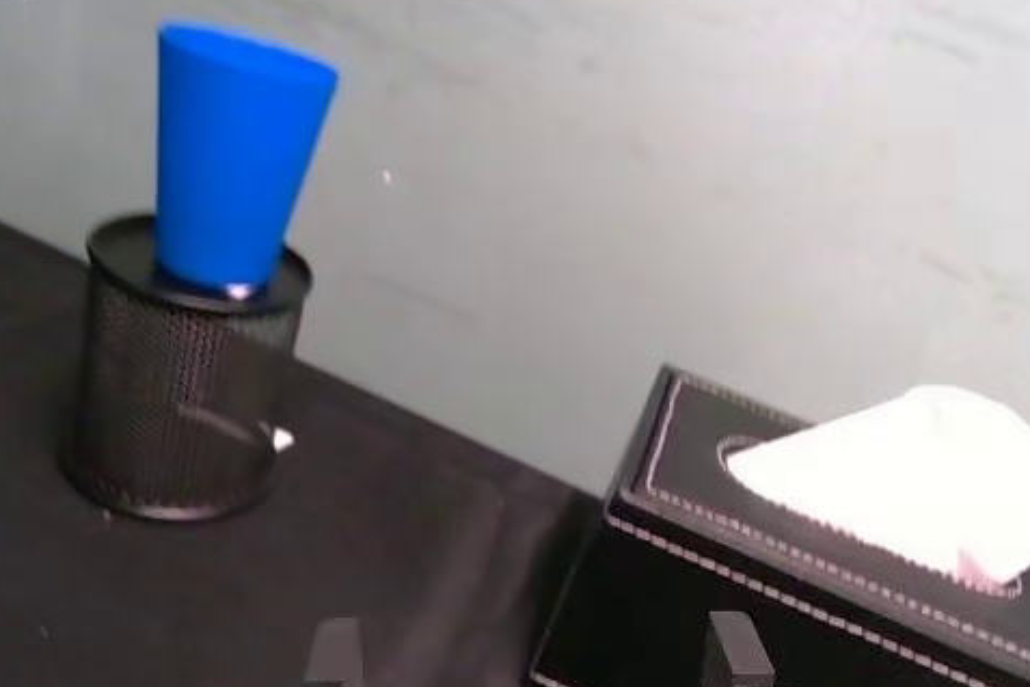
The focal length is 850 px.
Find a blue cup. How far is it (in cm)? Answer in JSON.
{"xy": [245, 102], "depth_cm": 27.6}
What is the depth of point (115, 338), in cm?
30.4
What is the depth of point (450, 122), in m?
0.68
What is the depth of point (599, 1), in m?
0.61
